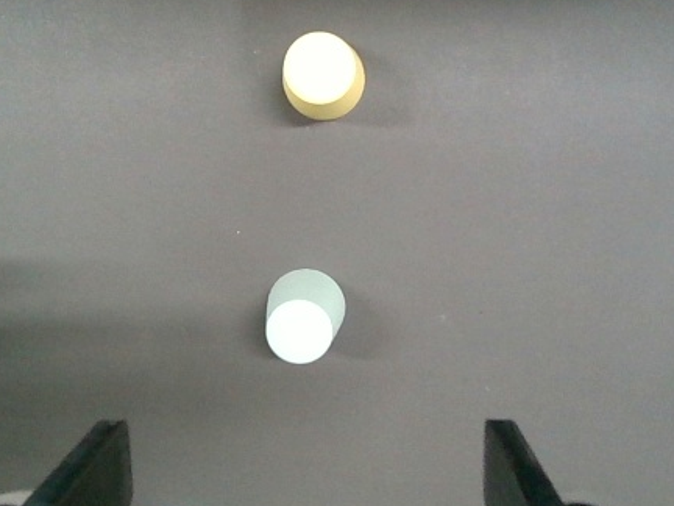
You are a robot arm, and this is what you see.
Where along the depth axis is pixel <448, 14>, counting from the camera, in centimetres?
54.5 cm
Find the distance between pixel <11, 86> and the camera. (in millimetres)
565 mm
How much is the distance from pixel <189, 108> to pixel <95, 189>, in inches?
4.8 in
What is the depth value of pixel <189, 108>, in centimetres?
56.5 cm
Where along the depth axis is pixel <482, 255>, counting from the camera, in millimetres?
585 mm
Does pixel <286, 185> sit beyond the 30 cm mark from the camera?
yes
